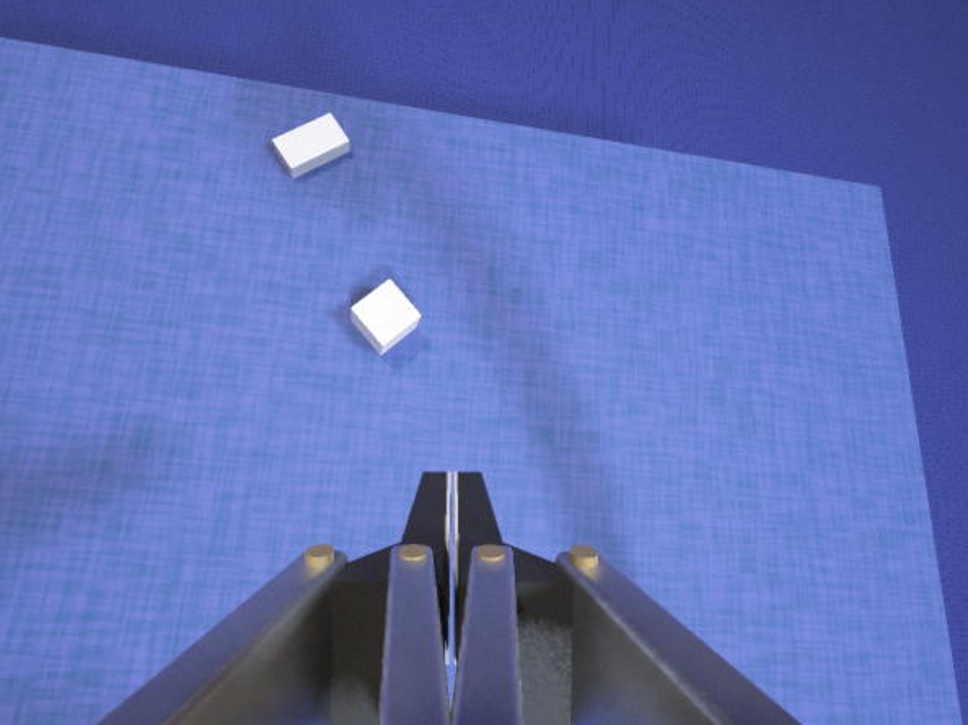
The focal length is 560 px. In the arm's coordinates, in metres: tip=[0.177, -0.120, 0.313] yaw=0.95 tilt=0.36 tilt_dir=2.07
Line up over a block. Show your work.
Block: pixel (385, 316)
Where the gripper would land: (386, 486)
Error right in the image ≈ -0.008 m
Error up in the image ≈ 0.125 m
Image right, in the arm's axes = (cos(yaw), sin(yaw)) = (cos(0.95), sin(0.95)) = (0.582, 0.813)
Image up, in the arm's axes = (-sin(yaw), cos(yaw)) = (-0.813, 0.582)
Move = error right × image right + error up × image up = -0.008 × (0.582, 0.813) + 0.125 × (-0.813, 0.582) = (-0.106, 0.066) m
Goal = tip + move = (0.177, -0.120) + (-0.106, 0.066) = (0.071, -0.054) m
Length of the move = √((-0.106)² + 0.066²) = 0.125 m
Lined up before the move (within 0.02 m)? 0.125 ≥ 0.02, so no
